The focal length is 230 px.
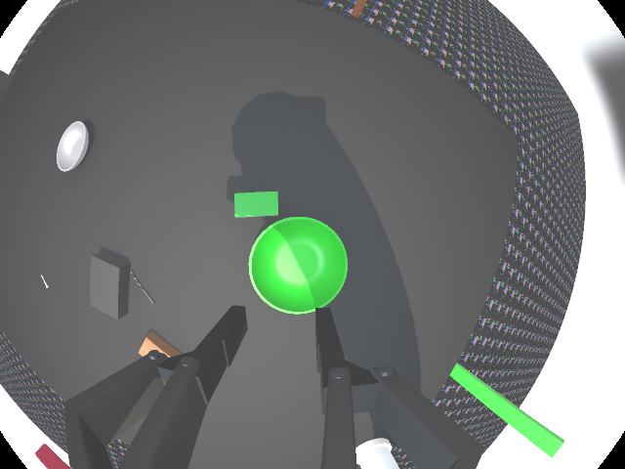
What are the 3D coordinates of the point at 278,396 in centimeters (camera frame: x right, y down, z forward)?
(-5.4, 26.1, 30.5)

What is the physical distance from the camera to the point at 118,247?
256 millimetres

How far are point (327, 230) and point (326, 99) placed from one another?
7.52 inches

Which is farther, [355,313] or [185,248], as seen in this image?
[355,313]

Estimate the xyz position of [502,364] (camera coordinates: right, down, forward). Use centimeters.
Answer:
(196.3, 134.7, 151.9)

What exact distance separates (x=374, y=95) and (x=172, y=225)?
0.351 metres

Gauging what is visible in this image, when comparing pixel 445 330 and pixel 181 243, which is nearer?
pixel 181 243

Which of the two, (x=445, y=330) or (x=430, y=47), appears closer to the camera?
(x=445, y=330)

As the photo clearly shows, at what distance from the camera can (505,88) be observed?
1.361 m

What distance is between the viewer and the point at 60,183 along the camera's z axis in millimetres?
224

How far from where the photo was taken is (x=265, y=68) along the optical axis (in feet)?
0.903

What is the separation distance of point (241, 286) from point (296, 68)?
0.325 meters

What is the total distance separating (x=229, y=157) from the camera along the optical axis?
277mm

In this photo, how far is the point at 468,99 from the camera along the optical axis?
333 mm

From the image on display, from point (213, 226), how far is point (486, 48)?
115.54 inches

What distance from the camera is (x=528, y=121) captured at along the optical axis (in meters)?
1.432

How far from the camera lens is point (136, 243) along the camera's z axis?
0.261 m

